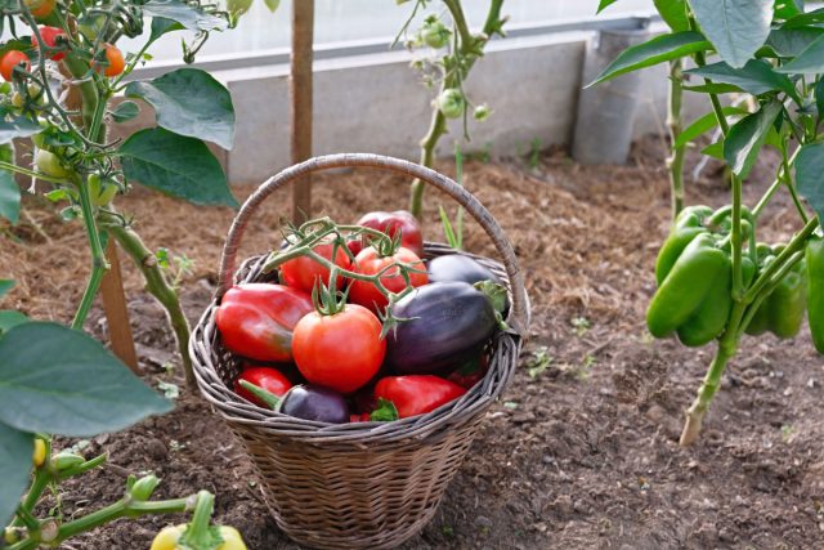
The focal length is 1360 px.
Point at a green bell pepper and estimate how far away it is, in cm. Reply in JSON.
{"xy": [780, 299], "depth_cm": 136.9}
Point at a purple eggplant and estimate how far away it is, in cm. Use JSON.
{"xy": [438, 327], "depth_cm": 118.6}
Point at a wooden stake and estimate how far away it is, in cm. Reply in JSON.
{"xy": [117, 311], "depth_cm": 138.2}
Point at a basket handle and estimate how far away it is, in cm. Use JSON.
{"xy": [388, 166], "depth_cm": 119.7}
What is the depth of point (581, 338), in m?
1.621
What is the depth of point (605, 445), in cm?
142.4
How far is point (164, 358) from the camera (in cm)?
149.8
